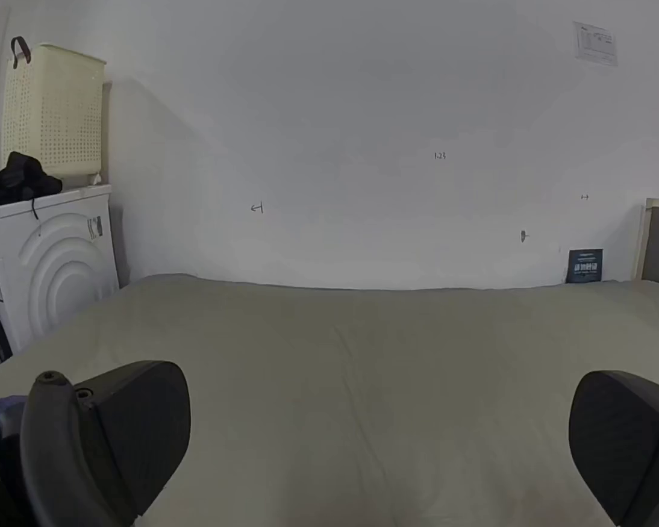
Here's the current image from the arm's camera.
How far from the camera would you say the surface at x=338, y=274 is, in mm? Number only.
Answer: 1234
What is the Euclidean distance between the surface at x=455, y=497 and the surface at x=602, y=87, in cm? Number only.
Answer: 142.5
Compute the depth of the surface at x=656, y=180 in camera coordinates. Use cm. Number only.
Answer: 95.6
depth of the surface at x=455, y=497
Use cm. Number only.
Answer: 38.2
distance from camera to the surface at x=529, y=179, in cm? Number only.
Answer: 105.3
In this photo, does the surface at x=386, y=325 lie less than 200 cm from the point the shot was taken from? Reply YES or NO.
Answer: YES
